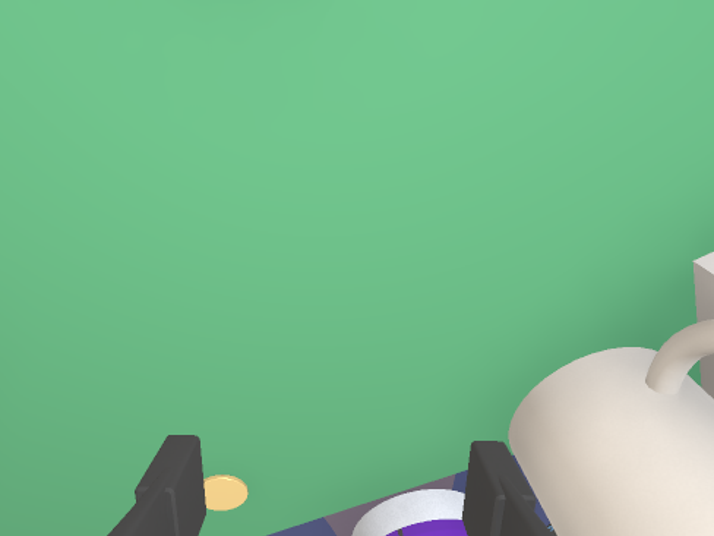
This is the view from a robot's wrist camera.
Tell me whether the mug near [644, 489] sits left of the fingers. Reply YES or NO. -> NO
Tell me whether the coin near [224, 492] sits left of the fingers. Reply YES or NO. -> YES
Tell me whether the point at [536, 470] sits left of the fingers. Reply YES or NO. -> NO
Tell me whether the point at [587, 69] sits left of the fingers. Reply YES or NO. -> NO
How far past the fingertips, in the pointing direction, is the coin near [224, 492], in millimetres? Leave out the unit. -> 79
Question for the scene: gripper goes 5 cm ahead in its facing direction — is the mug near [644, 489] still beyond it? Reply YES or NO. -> NO
